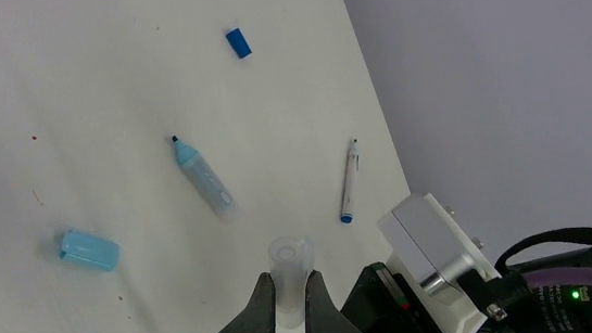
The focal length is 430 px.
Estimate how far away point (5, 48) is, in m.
0.307
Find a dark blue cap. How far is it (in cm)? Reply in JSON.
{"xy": [237, 42], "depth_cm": 48.2}
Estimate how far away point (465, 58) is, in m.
0.698
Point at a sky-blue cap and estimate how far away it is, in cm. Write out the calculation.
Pixel: (89, 250)
Edge pixels: (60, 242), (118, 259)
Apparent size = sqrt((118 - 60)**2 + (259 - 242)**2) = 60 px
True size ~ 4.3 cm
Distance = focal length * true size / apparent size = 430 * 4.3 / 60 = 30.8 cm
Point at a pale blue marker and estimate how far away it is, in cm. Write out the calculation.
Pixel: (203, 176)
Edge pixels: (172, 137), (228, 212)
Apparent size = sqrt((228 - 172)**2 + (212 - 137)**2) = 94 px
True size ~ 9.1 cm
Distance = focal length * true size / apparent size = 430 * 9.1 / 94 = 41.6 cm
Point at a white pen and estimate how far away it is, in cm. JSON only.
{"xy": [349, 180], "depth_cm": 61.4}
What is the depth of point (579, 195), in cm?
68.5
